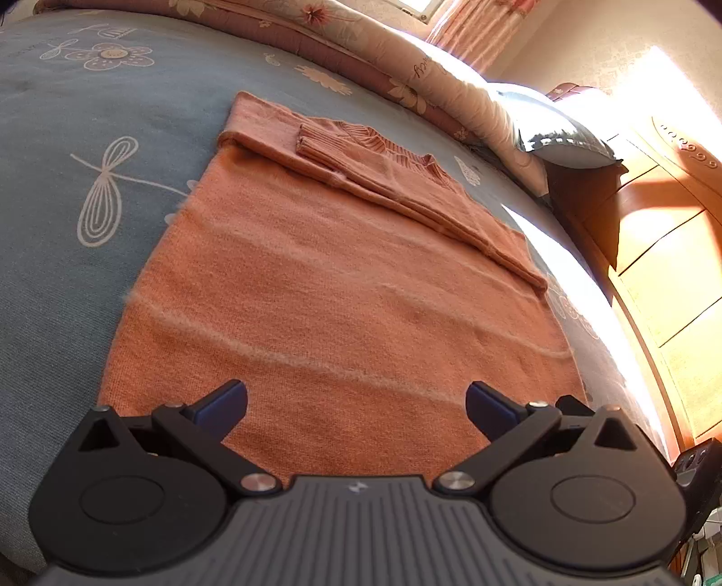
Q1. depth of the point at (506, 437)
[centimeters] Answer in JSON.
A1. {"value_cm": 7.6}

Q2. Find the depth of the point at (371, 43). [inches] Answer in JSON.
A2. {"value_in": 27.5}

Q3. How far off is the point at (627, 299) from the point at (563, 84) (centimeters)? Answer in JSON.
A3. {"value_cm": 132.8}

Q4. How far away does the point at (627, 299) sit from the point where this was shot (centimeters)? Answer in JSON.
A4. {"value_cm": 70.6}

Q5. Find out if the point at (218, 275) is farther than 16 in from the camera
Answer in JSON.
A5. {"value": false}

